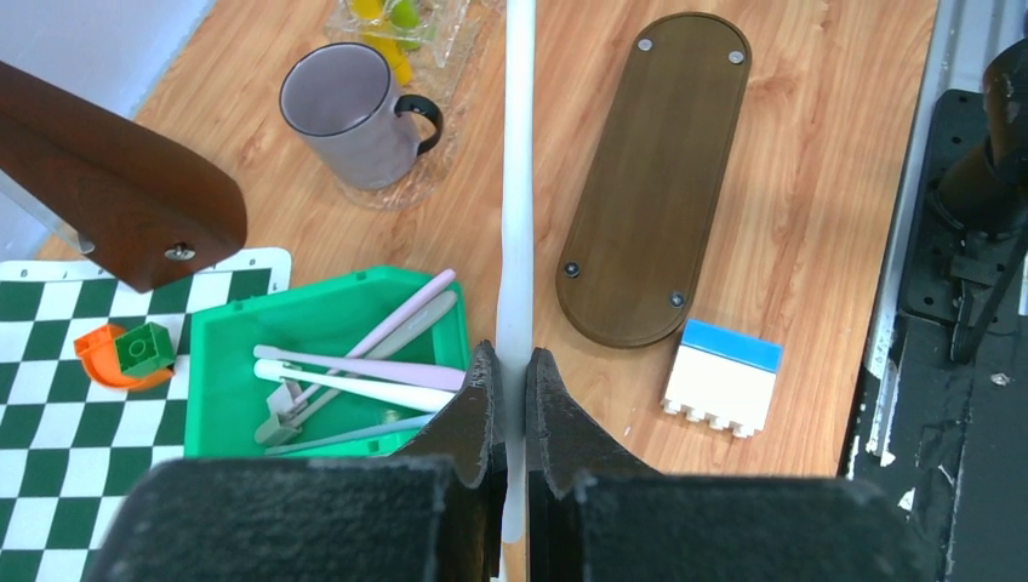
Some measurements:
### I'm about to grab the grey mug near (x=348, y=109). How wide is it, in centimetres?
Somewhere near 8.2 centimetres.

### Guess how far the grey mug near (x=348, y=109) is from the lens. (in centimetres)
Estimated at 45.0 centimetres.

